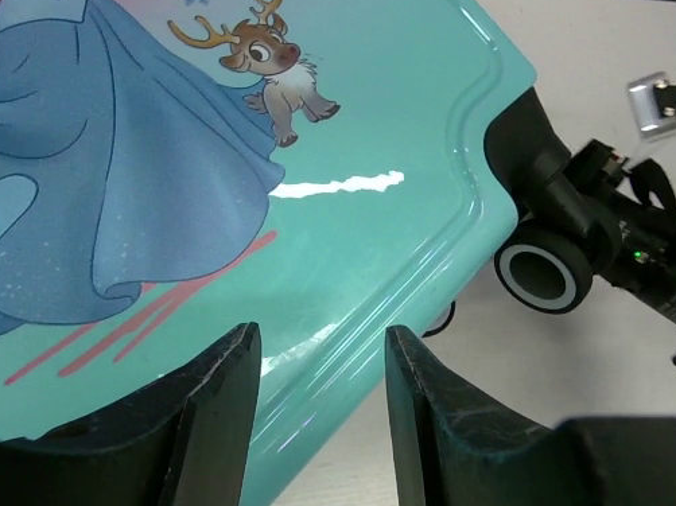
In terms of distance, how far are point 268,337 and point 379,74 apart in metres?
0.12

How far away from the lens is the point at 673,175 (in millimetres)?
583

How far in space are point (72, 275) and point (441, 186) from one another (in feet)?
0.47

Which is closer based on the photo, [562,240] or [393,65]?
[393,65]

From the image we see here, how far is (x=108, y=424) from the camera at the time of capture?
0.252ft

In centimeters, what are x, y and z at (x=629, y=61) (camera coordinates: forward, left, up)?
(61.0, -33.5, 22.0)

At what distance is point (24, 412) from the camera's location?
0.16 meters

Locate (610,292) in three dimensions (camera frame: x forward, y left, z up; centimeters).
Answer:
(51.4, -26.8, -3.9)

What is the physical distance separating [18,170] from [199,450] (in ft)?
0.43

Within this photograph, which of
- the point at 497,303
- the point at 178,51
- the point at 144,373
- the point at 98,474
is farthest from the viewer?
the point at 497,303

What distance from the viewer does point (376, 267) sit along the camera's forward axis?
7.98 inches

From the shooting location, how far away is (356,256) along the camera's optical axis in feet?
0.66

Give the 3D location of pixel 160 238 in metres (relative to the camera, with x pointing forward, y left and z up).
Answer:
(0.183, 0.061, 0.005)

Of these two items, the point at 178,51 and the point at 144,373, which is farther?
the point at 178,51

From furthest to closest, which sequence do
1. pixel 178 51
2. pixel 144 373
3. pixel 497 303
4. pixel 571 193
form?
pixel 497 303 → pixel 571 193 → pixel 178 51 → pixel 144 373

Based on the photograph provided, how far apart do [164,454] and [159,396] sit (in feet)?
0.05

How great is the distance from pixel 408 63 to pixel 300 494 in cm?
31.0

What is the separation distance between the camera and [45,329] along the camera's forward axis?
0.544 ft

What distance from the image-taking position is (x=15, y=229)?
0.17 meters

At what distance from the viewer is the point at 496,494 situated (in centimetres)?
5.0

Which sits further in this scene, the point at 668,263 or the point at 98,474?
the point at 668,263

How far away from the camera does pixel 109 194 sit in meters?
0.18
